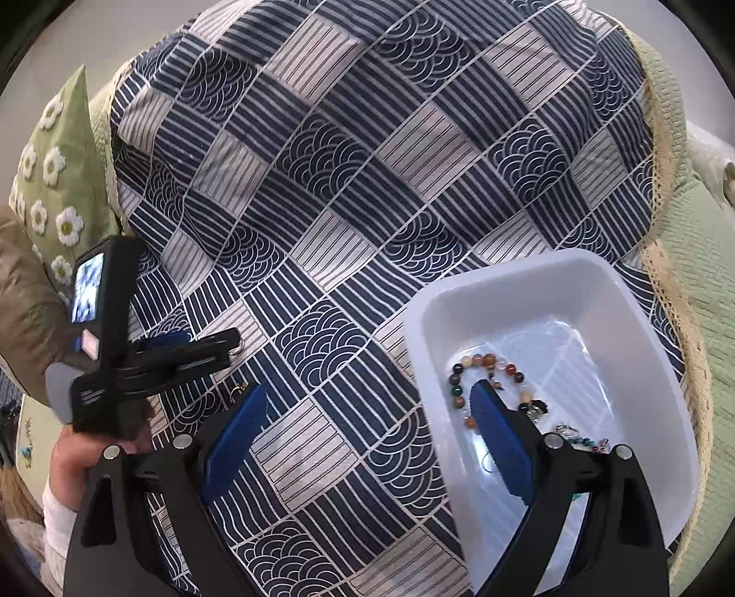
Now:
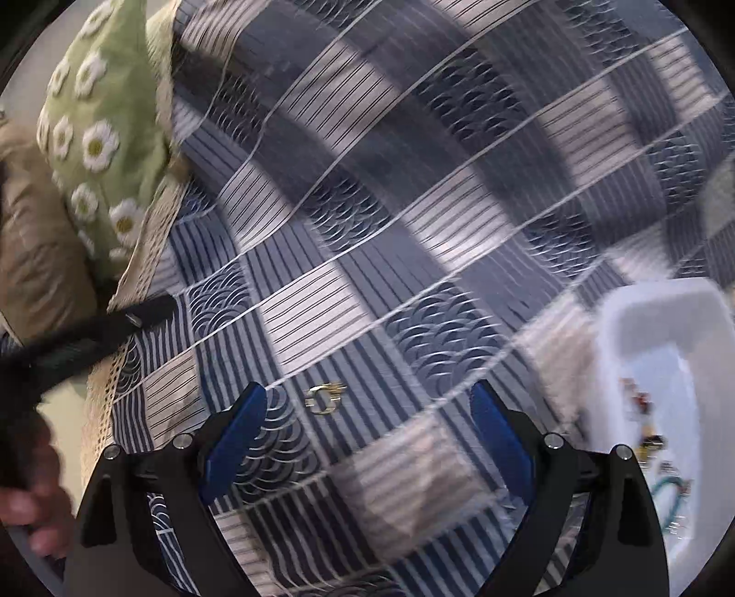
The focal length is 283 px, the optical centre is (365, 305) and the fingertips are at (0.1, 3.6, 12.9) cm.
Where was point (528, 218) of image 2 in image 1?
[389, 236]
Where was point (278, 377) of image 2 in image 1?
[211, 385]
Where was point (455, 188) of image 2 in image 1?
[323, 228]
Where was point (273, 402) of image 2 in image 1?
[208, 403]
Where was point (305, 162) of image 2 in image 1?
[216, 225]
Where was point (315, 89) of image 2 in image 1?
[213, 170]
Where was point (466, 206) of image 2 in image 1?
[335, 239]
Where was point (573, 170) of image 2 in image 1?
[419, 188]
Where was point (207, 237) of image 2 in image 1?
[156, 289]
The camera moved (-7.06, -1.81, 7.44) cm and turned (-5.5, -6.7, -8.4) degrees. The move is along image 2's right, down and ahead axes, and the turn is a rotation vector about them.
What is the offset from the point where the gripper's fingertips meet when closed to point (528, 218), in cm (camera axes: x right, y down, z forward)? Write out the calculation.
Match in image 1: (389, 236)
Lens distortion: too large to triangulate
Depth ≈ 20.8 cm
Right of the camera ≈ 14.2 cm
Down from the camera ≈ -7.6 cm
Offset = (right, down, depth) - fingertips = (14.2, -7.6, 20.8) - (0.1, 3.6, 12.9) = (14.1, -11.2, 7.9) cm
Would closing now pinch that exact spot? no
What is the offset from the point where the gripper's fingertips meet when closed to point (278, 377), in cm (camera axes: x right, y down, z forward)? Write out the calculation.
Match in image 1: (211, 385)
Lens distortion: too large to triangulate
Depth ≈ 20.0 cm
Right of the camera ≈ -6.5 cm
Down from the camera ≈ 5.4 cm
Offset = (right, down, depth) - fingertips = (-6.5, 5.4, 20.0) - (0.1, 3.6, 12.9) = (-6.6, 1.8, 7.1) cm
Would closing now pinch that exact spot? no
